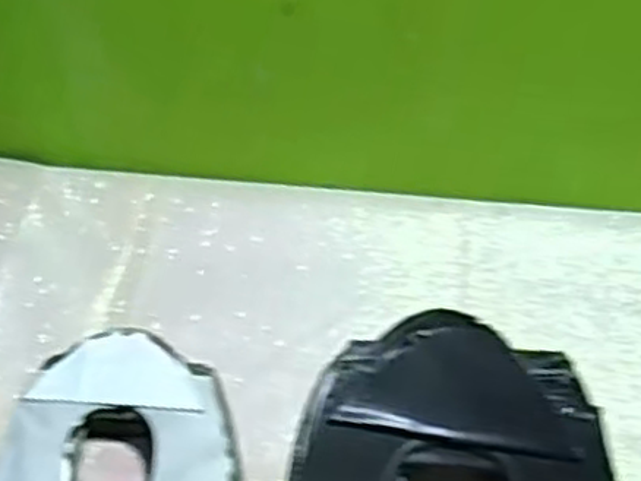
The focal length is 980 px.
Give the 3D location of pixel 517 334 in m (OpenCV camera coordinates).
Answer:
(0.141, 0.069, 0.736)

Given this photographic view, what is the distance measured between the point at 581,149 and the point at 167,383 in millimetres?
364

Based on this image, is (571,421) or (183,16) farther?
(183,16)

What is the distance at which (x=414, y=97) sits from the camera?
0.746m

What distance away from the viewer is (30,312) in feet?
2.429

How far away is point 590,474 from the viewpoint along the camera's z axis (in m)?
0.589

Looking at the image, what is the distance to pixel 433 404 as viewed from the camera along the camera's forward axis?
601 mm

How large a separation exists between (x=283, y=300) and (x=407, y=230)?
11.4cm

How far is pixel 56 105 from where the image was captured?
801 millimetres

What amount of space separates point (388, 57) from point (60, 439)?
0.353 m

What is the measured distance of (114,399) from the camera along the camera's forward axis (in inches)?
24.41

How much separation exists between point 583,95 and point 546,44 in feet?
0.178

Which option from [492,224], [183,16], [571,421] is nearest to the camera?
[571,421]

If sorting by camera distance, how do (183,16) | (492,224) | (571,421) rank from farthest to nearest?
1. (492,224)
2. (183,16)
3. (571,421)

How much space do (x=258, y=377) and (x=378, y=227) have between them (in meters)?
0.164

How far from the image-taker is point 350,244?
0.776 metres

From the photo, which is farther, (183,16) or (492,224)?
(492,224)

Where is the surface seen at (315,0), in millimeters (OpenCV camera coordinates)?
(-6, -165, 700)

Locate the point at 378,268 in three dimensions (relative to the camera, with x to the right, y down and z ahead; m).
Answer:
(0.042, 0.022, 0.761)

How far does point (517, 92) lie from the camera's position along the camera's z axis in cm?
73.8

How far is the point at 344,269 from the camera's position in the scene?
76.4 cm

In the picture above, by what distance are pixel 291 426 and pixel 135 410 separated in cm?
11.4
